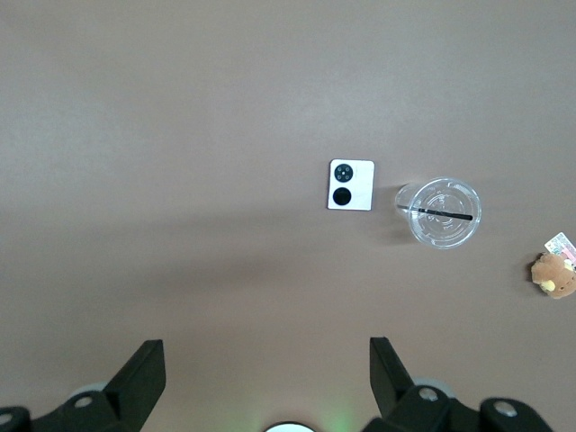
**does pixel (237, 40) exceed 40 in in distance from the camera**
No

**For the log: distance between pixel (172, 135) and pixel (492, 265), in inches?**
24.1

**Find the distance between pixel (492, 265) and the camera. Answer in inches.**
24.5

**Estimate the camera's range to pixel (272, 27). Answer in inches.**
22.2

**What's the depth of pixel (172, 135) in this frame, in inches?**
23.6

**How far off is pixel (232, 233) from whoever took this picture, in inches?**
24.7

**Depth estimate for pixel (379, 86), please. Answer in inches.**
22.6

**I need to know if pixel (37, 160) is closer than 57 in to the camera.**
Yes

